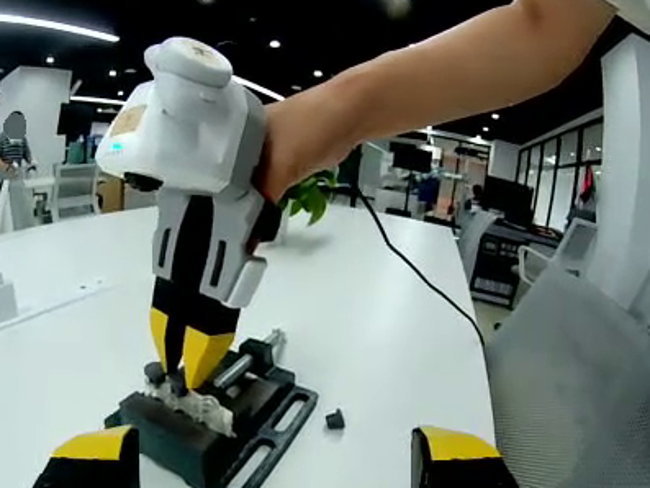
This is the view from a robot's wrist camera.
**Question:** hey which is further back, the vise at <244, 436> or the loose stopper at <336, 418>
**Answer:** The loose stopper.

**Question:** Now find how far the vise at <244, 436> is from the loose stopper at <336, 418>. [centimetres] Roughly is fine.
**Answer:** Around 9 cm.

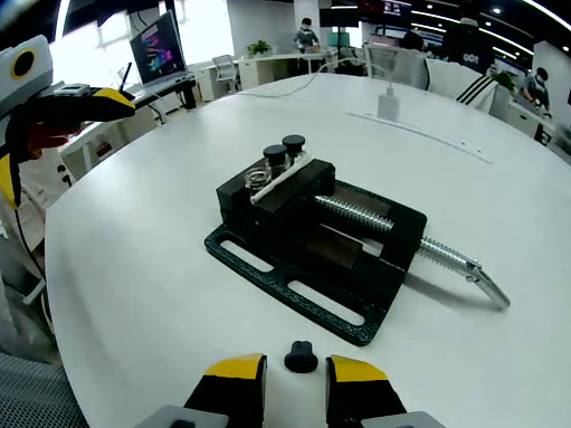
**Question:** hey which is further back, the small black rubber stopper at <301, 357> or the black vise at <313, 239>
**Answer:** The black vise.

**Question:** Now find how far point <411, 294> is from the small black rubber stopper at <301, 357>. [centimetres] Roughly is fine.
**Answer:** Around 9 cm.

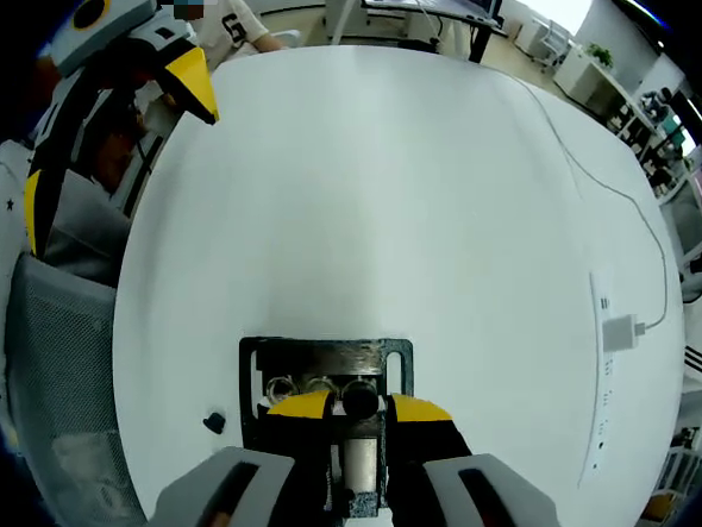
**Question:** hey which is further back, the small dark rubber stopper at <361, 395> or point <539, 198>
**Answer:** Point <539, 198>.

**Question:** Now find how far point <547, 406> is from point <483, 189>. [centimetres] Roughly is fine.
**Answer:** Around 24 cm.

